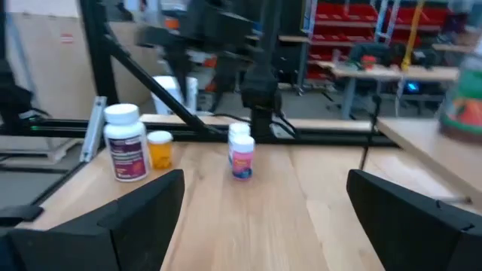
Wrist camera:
Comparing the white bottle at pixel 239,129 with the white cap at pixel 121,113, the object at greater depth is the white bottle.
To fit around the label at pixel 126,147, the fingers should spread 2.0 inches.
Looking through the camera, the label at pixel 126,147 is about 15.9 inches away.
The breadth of the white cap at pixel 121,113 is about 2.0 inches.
